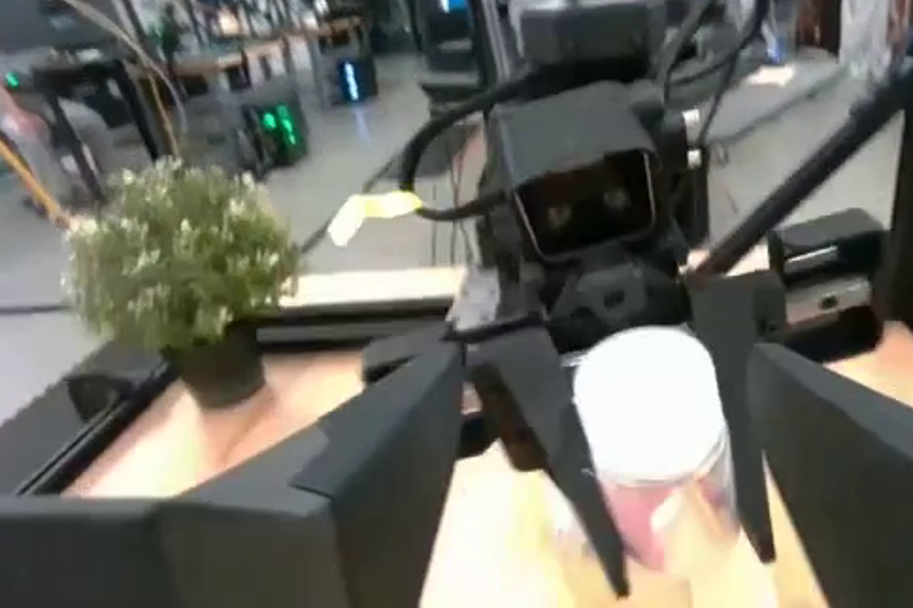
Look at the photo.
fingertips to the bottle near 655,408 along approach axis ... 0.8 inches
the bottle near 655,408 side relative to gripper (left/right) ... right
